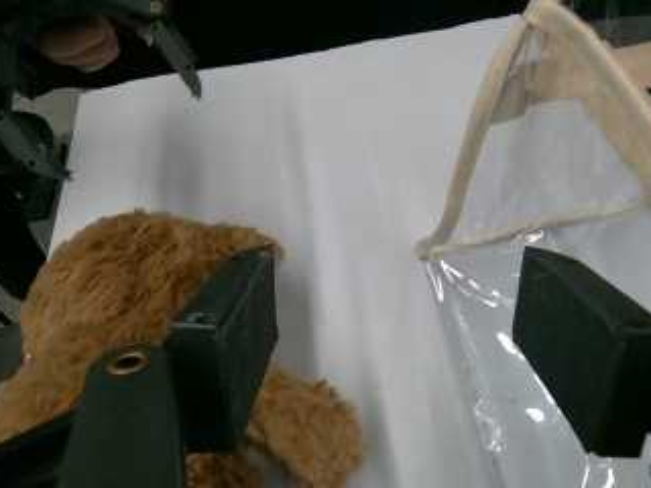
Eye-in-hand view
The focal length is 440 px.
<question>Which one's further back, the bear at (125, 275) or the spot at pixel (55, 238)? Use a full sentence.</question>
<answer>Of the bear at (125, 275) and the spot at pixel (55, 238), the more distant from the viewpoint is the spot at pixel (55, 238).</answer>
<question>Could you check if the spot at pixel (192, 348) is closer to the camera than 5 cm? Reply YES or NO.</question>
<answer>NO.</answer>
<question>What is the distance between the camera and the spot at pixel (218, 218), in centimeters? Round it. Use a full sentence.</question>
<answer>The spot at pixel (218, 218) has a depth from the camera of 39 cm.</answer>
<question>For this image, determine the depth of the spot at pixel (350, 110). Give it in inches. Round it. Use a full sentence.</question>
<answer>The range from the camera to the spot at pixel (350, 110) is 17 in.</answer>
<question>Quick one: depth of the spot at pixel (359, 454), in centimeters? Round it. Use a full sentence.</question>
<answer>The spot at pixel (359, 454) appears at a camera distance of 23 cm.</answer>
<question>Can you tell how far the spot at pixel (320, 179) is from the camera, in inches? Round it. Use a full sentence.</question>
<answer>The distance between the lens and the spot at pixel (320, 179) is 16 in.</answer>
